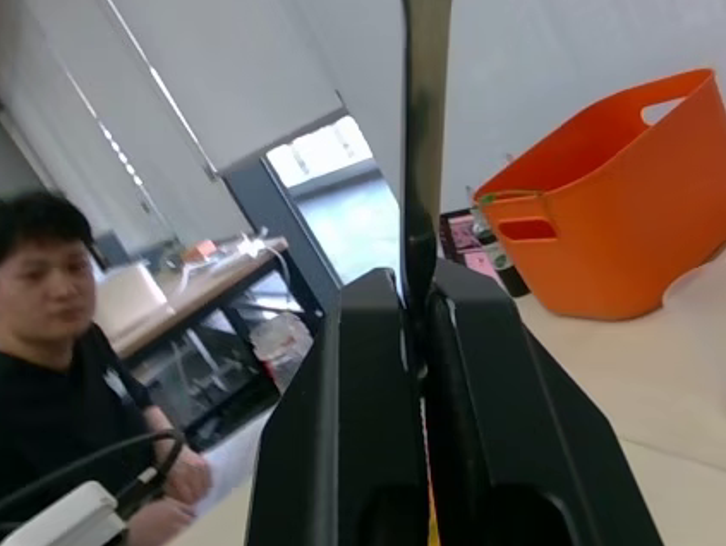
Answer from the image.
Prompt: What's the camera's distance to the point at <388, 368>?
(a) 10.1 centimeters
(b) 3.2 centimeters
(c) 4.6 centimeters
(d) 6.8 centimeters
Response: d

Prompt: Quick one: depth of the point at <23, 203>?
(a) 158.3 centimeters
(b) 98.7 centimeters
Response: b

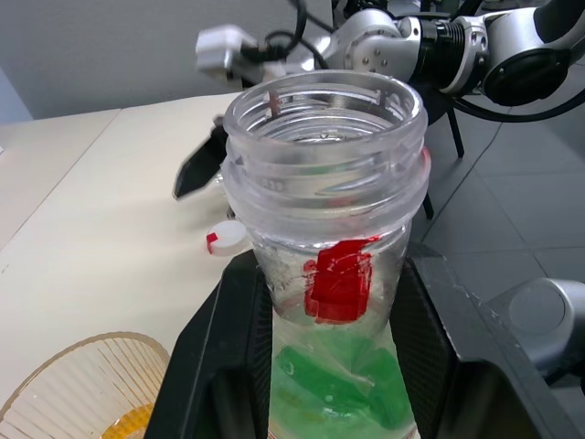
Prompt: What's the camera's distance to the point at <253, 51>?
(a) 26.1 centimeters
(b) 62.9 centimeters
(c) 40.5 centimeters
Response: a

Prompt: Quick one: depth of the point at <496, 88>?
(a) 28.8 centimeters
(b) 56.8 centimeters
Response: a

